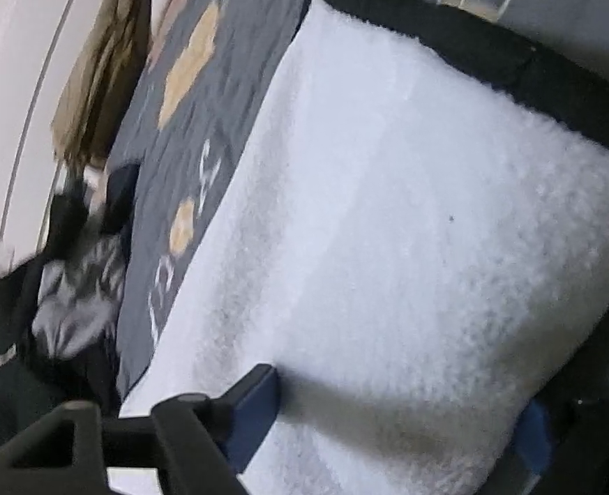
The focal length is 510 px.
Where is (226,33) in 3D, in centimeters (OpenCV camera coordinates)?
(-10.3, -26.1, 59.7)

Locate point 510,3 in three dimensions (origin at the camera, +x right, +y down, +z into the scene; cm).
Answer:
(7.8, -9.7, 17.7)

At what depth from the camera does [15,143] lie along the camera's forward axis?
5.255ft

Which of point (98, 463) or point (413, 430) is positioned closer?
point (98, 463)

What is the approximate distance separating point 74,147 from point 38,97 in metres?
0.40

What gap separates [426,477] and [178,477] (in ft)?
0.25

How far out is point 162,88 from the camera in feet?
3.04

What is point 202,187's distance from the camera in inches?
18.87

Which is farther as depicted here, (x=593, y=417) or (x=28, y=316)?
(x=28, y=316)

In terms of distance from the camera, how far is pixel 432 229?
0.12m

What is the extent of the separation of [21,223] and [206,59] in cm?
143.1

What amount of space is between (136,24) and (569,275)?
1.43 meters

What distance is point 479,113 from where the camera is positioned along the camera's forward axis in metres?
0.11

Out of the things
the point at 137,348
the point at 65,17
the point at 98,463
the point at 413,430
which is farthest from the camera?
the point at 65,17

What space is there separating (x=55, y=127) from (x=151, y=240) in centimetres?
99.4

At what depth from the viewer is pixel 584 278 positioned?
0.10m

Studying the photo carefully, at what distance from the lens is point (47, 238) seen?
77.5 centimetres

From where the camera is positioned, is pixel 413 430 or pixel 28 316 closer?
pixel 413 430

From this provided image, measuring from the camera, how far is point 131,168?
2.890ft

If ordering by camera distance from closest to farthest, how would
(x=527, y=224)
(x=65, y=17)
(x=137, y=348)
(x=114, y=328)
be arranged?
1. (x=527, y=224)
2. (x=137, y=348)
3. (x=114, y=328)
4. (x=65, y=17)

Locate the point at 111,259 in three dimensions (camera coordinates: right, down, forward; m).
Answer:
(-0.301, 0.017, 0.768)

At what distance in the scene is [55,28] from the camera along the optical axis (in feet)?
4.76

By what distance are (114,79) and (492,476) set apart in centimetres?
139.1
